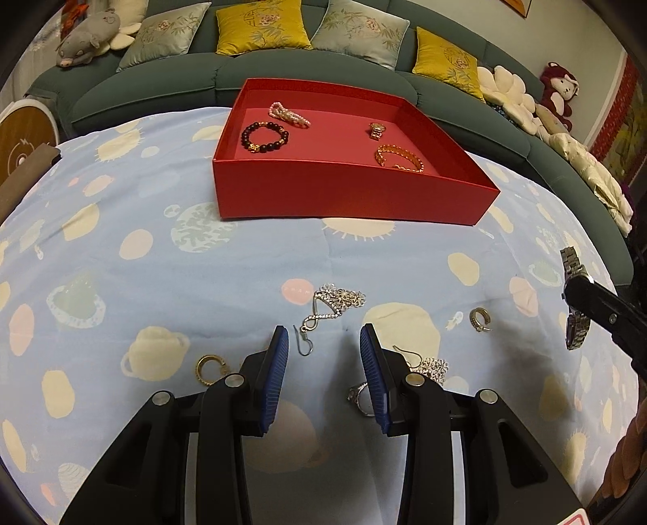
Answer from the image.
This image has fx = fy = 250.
between the point at (283, 301) and the point at (270, 123) which is further from camera Answer: The point at (270, 123) sits farther back.
between the point at (430, 309) and the point at (315, 358) which is further from camera Answer: The point at (430, 309) sits farther back.
between the point at (268, 183) and the point at (497, 289) which is further from camera Answer: The point at (497, 289) sits farther back.
What's the z-distance of the point at (491, 320) from the camera? Answer: Close to 16.1 centimeters.
need distance the point at (430, 309) to the point at (283, 301) Answer: approx 9.7 centimeters
